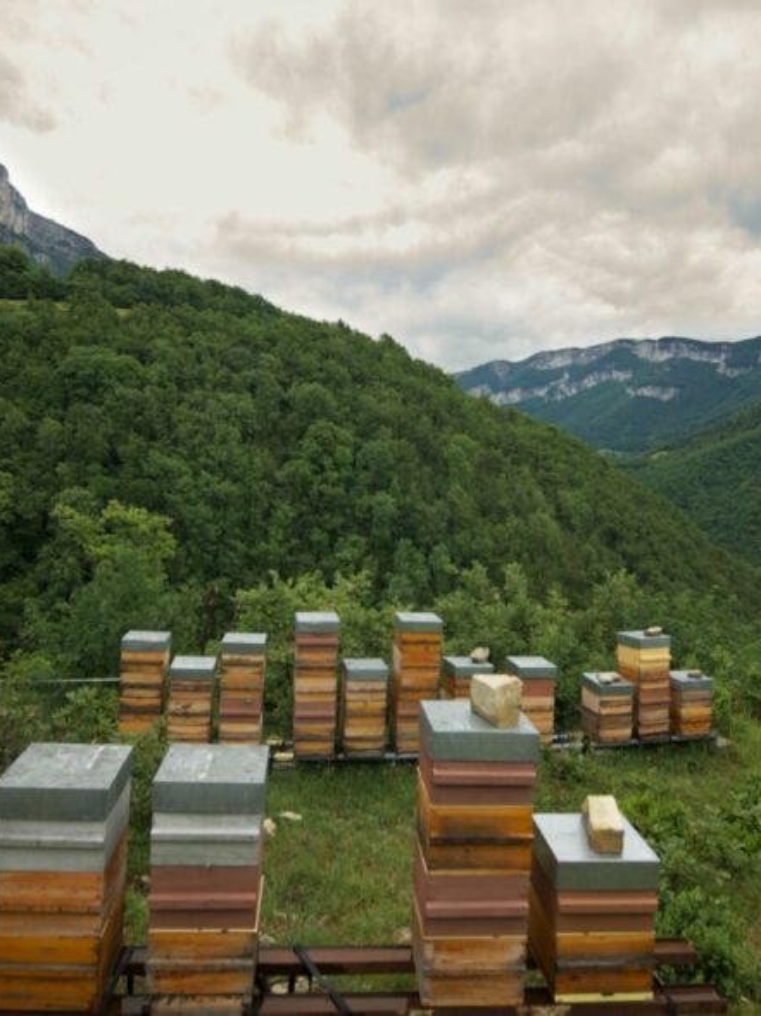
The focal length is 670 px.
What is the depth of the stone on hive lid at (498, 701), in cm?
362.7
